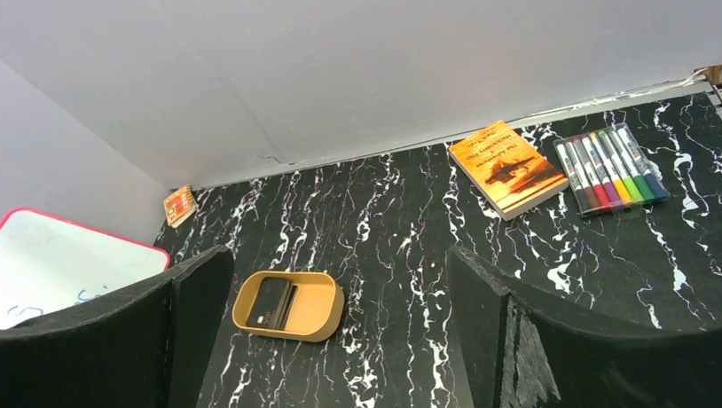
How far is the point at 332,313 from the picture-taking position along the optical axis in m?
0.57

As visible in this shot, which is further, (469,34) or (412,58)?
(412,58)

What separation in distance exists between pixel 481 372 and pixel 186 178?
39.92 inches

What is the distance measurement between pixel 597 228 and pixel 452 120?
0.32 m

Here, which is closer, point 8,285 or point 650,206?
point 650,206

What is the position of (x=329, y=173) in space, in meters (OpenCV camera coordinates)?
(-0.067, -0.064, 0.813)

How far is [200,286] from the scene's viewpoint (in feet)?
0.39

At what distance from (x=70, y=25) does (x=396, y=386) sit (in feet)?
2.64

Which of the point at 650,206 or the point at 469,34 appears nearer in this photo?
the point at 650,206

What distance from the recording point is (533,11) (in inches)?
21.91

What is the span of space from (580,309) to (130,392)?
10.0 centimetres

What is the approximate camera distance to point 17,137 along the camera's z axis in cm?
74.3

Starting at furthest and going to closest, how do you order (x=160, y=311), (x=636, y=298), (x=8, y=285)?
(x=8, y=285)
(x=636, y=298)
(x=160, y=311)

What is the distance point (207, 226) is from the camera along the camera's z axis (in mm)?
874

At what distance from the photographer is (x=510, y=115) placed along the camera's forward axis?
2.321 feet

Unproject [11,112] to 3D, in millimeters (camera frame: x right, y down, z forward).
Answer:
(-686, -180, 741)

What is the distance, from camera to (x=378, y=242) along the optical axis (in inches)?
25.89

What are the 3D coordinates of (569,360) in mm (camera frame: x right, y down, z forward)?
(36, 27, 66)

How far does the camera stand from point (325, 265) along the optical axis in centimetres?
67.3

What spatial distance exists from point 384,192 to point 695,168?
0.46m

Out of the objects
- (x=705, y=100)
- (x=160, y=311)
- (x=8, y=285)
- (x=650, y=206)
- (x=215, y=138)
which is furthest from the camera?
(x=215, y=138)

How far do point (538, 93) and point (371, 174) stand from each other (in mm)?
330

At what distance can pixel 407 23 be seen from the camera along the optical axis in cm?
59.3
